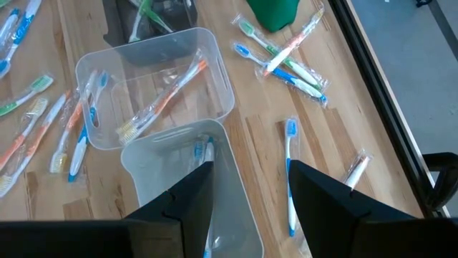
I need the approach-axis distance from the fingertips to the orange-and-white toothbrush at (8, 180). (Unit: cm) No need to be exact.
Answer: ~20 cm
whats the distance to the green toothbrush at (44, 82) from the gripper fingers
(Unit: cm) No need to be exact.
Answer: ~43 cm
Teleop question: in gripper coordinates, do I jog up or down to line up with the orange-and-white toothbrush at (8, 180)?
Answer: down
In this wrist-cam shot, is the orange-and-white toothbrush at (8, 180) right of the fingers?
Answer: no
